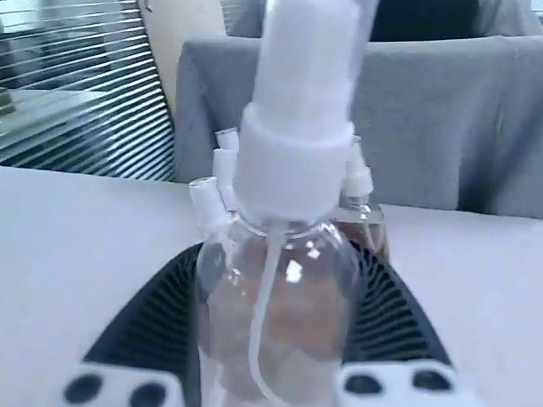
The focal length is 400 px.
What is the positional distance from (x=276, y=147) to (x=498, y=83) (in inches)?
15.35

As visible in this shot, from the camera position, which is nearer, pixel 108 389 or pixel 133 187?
pixel 108 389

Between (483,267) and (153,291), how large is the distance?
1.401 ft

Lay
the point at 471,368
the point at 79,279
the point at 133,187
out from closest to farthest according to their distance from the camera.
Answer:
1. the point at 471,368
2. the point at 79,279
3. the point at 133,187

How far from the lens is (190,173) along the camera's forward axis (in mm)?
573

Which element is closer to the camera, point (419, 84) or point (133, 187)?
point (419, 84)

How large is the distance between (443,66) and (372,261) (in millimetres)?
351

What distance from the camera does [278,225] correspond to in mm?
93

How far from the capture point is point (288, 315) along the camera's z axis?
0.102 m

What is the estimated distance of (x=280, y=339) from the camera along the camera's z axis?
105 millimetres

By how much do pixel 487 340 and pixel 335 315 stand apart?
0.305 meters

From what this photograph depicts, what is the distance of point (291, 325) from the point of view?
4.06 inches

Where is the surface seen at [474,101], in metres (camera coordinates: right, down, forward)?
(0.201, -0.101, 0.393)

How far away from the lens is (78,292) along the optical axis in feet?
1.412

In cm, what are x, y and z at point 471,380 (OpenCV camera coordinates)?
(15.4, 13.7, 30.5)

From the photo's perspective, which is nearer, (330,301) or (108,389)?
(108,389)

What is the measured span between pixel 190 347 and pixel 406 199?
0.406m

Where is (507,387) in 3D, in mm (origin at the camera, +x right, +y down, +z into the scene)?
(178, 139, 298)

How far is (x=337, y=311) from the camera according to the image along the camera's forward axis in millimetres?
103

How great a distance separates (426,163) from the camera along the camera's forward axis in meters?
0.426

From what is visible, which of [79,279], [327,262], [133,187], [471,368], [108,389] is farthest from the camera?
[133,187]

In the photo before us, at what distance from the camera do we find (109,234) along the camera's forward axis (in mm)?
547

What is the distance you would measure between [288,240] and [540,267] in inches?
17.47
